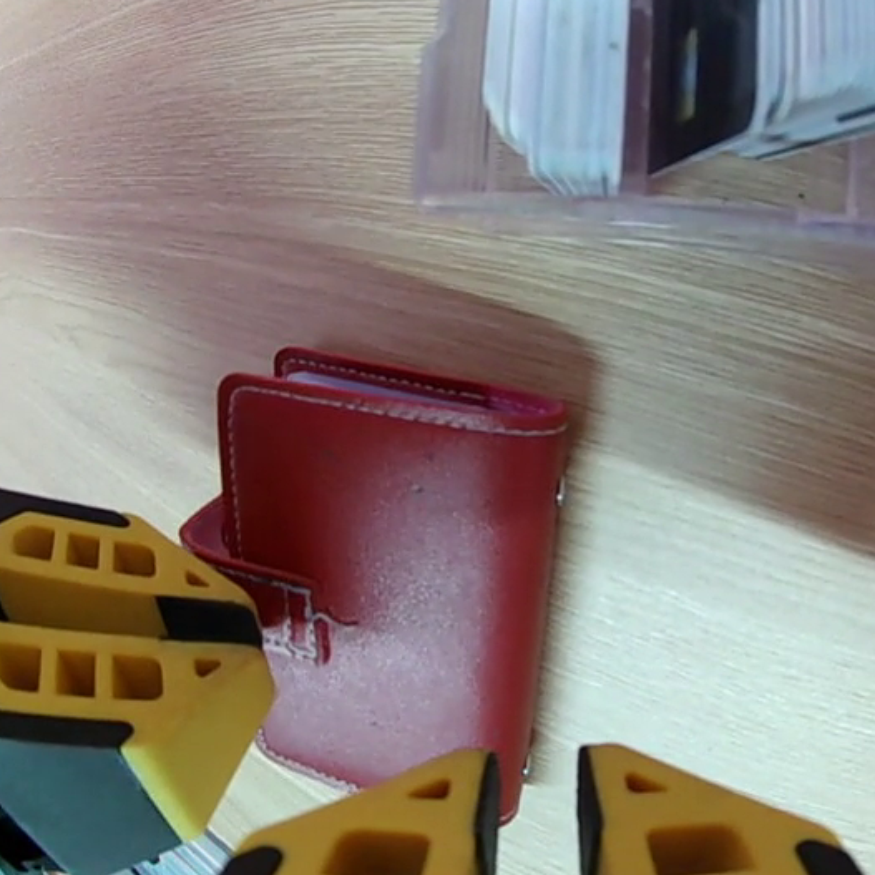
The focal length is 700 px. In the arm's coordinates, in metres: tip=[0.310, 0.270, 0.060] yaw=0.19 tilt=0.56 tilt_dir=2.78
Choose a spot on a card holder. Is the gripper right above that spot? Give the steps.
Card holder: pixel (399, 571)
Spot straight below the gripper: (664, 622)
Offset right in the image ~ -0.047 m
Offset up in the image ~ 0.012 m
Image right, in the arm's axes = (cos(yaw), sin(yaw)) = (cos(0.19), sin(0.19)) = (0.982, 0.189)
Image up, in the arm's axes = (-sin(yaw), cos(yaw)) = (-0.189, 0.982)
Move = offset right * image right + offset up * image up = -0.047 * (0.982, 0.189) + 0.012 * (-0.189, 0.982) = (-0.048, 0.003) m
Target = tip + move = (0.310, 0.270) + (-0.048, 0.003) = (0.262, 0.273) m
Length of the move = sqrt((-0.048)**2 + 0.003**2) = 0.048 m
Lined up (within 0.02 m)? 0.048 >= 0.02, so no
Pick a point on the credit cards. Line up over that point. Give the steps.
Credit cards: pixel (571, 37)
Spot straight below the gripper: (664, 622)
Offset right in the image ~ 0.007 m (measured parallel to the ground, though from here the point appears left of the landing spot)
Offset up in the image ~ 0.092 m
Image right, in the arm's axes = (cos(yaw), sin(yaw)) = (cos(0.19), sin(0.19)) = (0.982, 0.189)
Image up, in the arm's axes = (-sin(yaw), cos(yaw)) = (-0.189, 0.982)
Move = offset right * image right + offset up * image up = 0.007 * (0.982, 0.189) + 0.092 * (-0.189, 0.982) = (-0.011, 0.092) m
Target = tip + move = (0.310, 0.270) + (-0.011, 0.092) = (0.299, 0.362) m
Length of the move = sqrt((-0.011)**2 + 0.092**2) = 0.093 m
Lined up already (within 0.02 m)? 0.093 >= 0.02, so no
